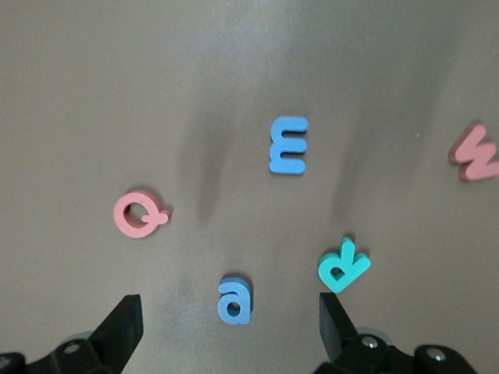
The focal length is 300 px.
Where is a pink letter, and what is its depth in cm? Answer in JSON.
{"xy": [475, 153], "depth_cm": 19.4}
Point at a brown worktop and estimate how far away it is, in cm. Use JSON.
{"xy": [93, 86], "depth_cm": 20.4}
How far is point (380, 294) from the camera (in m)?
0.22
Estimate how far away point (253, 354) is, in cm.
23.1
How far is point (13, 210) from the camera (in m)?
0.22
